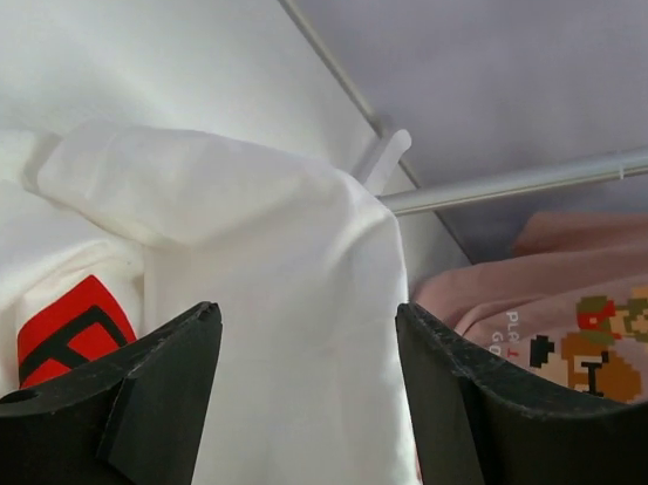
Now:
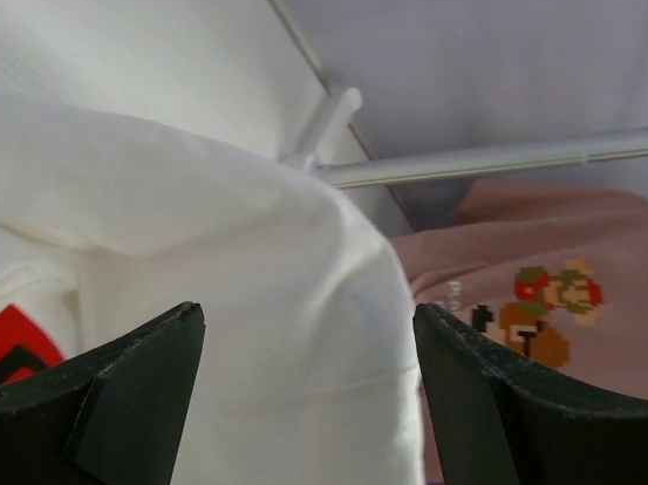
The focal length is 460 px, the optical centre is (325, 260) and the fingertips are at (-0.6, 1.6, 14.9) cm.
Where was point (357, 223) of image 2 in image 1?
[364, 199]
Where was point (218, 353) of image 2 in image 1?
[252, 316]
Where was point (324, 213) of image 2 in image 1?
[335, 193]
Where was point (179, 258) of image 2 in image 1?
[223, 246]
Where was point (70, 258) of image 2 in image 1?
[140, 249]
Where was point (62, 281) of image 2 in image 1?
[132, 264]
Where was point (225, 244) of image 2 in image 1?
[258, 231]
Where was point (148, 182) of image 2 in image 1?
[198, 182]
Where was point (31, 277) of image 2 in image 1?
[106, 252]
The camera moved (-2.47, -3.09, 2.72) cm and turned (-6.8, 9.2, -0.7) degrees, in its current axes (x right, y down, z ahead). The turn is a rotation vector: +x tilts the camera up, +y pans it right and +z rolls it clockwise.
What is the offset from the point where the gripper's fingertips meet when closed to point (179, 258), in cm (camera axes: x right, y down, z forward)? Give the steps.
Match in image 1: (223, 246)
Lens distortion: small
Corrected for the turn = (223, 246) rotated by (6.8, -9.2, 0.7) degrees = (141, 187)
Parallax in y = 187 - 258 = -71 px
Pixels from centre = 187 - 260 = -73 px
Depth = (focal length * move down - pixels from centre * move ahead) / parallax = (460 * (-3.09) - (-73) * 2.72) / (-71) = (-1421.4 - (-198.56)) / (-71) = -1222.84 / (-71) = 17.2 cm
Right of the camera = (x - centre x) * depth / focal length = (179 - 325) * 17.2 / 460 = -5.5 cm
Down from the camera = (y - centre y) * depth / focal length = (258 - 260) * 17.2 / 460 = -0.1 cm
Offset = (right, down, depth) - fingertips = (-5.5, -0.1, 17.2) - (-0.6, 1.6, 14.9) = (-4.9, -1.7, 2.3) cm
Between the fingers? no
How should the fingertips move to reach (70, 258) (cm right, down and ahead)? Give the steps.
Match in image 1: (140, 249)
Lens distortion: small
Corrected for the turn = (140, 249) rotated by (6.8, -9.2, 0.7) degrees = (45, 188)
Parallax in y = 188 - 258 = -70 px
Pixels from centre = 188 - 260 = -72 px
Depth = (focal length * move down - pixels from centre * move ahead) / parallax = (460 * (-3.09) - (-72) * 2.72) / (-70) = (-1421.4 - (-195.84)) / (-70) = -1225.56 / (-70) = 17.5 cm
Right of the camera = (x - centre x) * depth / focal length = (70 - 325) * 17.5 / 460 = -9.7 cm
Down from the camera = (y - centre y) * depth / focal length = (258 - 260) * 17.5 / 460 = -0.1 cm
Offset = (right, down, depth) - fingertips = (-9.7, -0.1, 17.5) - (-0.6, 1.6, 14.9) = (-9.1, -1.7, 2.6) cm
Between the fingers? no
